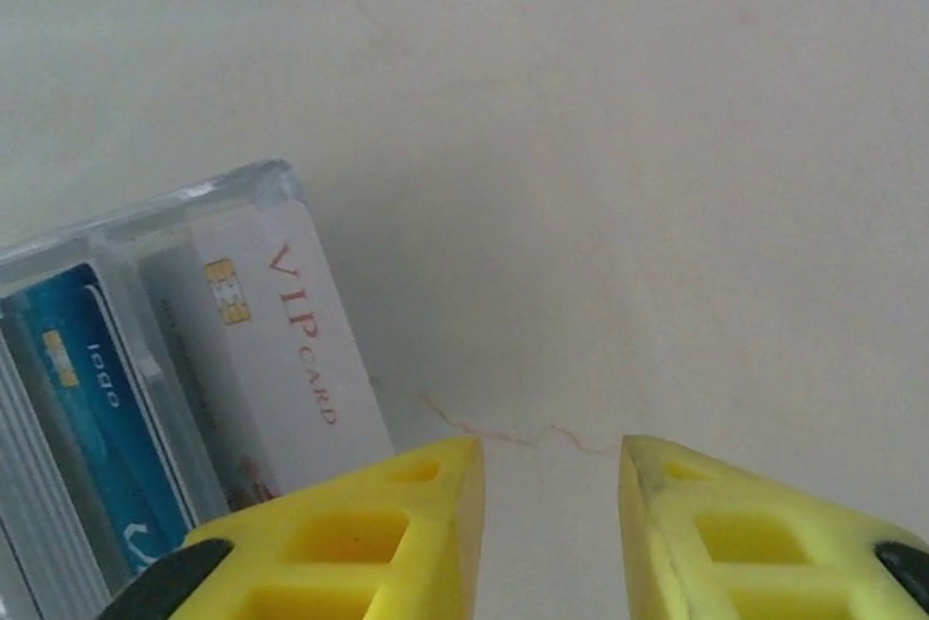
**Question:** Please find the distance between the blue card and the gripper's fingertips. Use centimeters.
**Answer:** About 8.8 cm

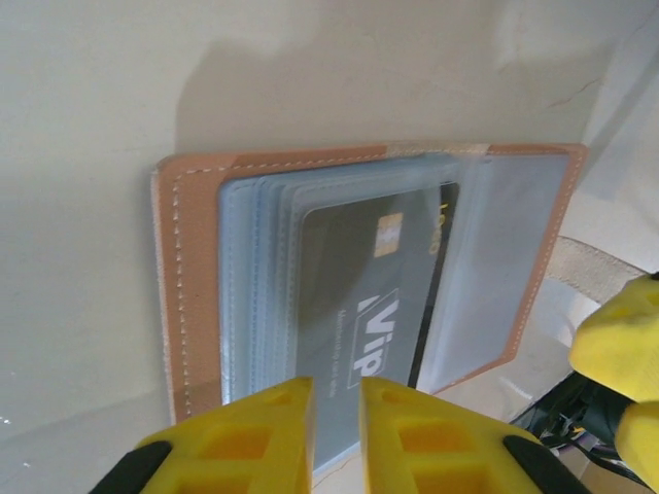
**Question:** Please find the distance between the greyish credit card at (x=369, y=251) and the gripper's fingertips. Use centimeters.
**Answer:** About 3.5 cm

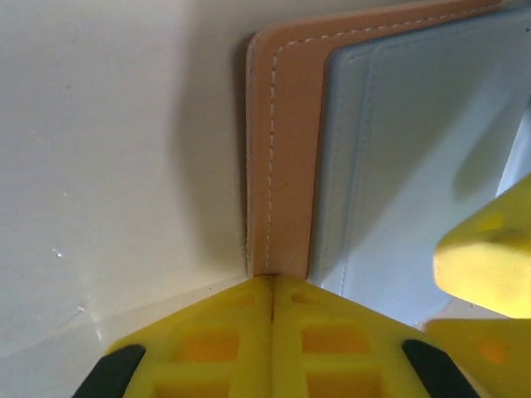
**Question:** Please find the distance between the card holder at (x=424, y=105) and the gripper's fingertips. Use centimeters.
**Answer:** About 5.4 cm

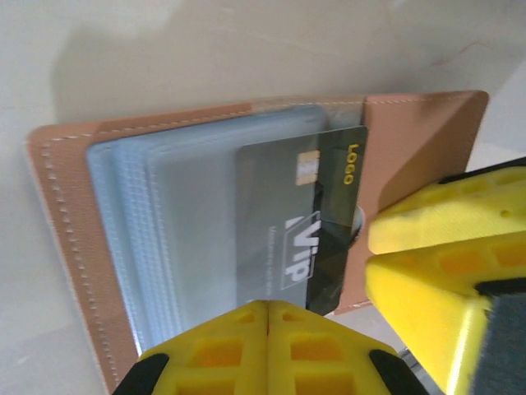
**Question:** Please find the distance between the greyish credit card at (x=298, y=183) and the gripper's fingertips. Use centimeters.
**Answer:** About 4.2 cm

